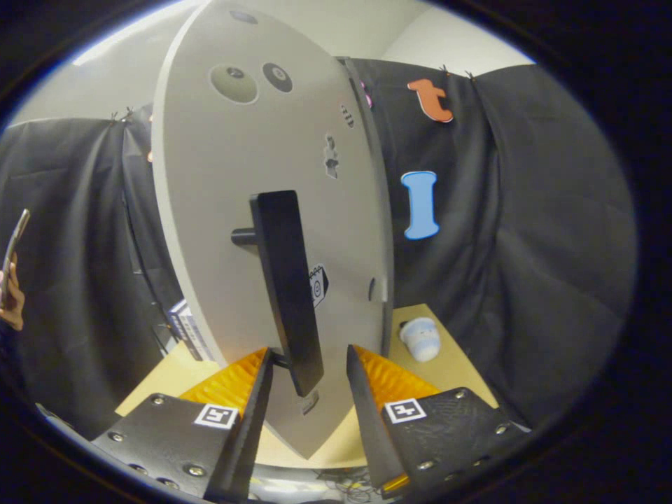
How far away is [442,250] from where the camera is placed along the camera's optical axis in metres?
0.87

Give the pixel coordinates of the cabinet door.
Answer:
[218, 211]

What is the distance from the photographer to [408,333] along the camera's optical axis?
2.151 feet

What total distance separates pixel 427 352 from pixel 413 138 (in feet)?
2.68

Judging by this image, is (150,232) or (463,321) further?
(463,321)

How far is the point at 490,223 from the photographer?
84.0cm

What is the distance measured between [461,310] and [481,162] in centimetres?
78.7

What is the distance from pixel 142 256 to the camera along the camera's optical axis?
0.75m

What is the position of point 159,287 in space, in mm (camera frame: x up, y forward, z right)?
(-178, 804, -794)

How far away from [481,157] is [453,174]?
0.20 meters

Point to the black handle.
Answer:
(285, 287)

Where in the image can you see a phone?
(12, 246)

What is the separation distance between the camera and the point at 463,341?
107.4cm

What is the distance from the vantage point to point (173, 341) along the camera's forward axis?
87.3 centimetres

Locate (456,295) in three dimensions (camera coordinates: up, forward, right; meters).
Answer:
(-0.219, 0.949, 0.565)

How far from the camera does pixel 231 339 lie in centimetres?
11.3

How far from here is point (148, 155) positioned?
2.033 ft

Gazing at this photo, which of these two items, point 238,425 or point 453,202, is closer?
point 238,425

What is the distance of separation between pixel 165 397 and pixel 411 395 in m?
0.11

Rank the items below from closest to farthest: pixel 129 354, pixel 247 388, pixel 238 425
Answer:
pixel 238 425 → pixel 247 388 → pixel 129 354

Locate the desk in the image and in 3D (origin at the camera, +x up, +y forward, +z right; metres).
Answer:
(451, 370), at (-0.391, 0.531, 0.356)
